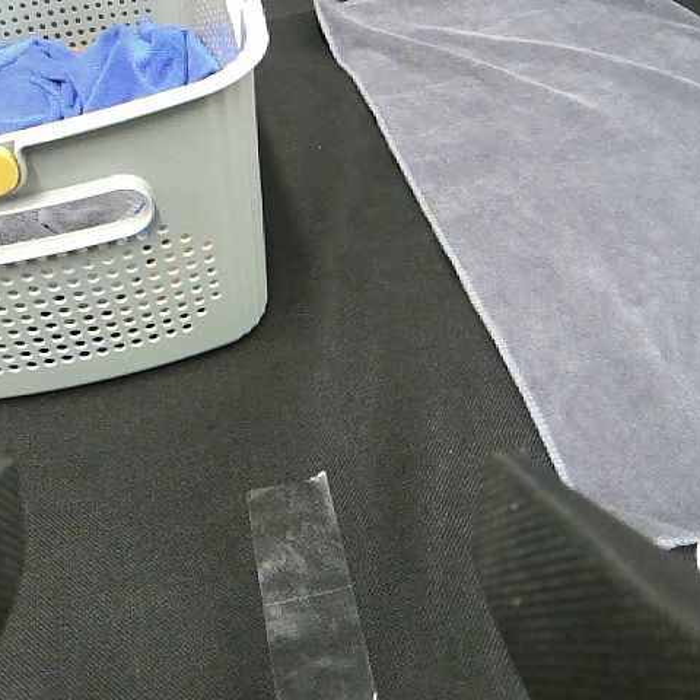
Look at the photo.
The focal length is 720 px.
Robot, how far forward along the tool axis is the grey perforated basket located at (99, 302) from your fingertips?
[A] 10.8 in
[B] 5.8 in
[A]
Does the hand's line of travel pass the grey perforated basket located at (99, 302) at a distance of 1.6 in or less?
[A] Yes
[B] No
[B]
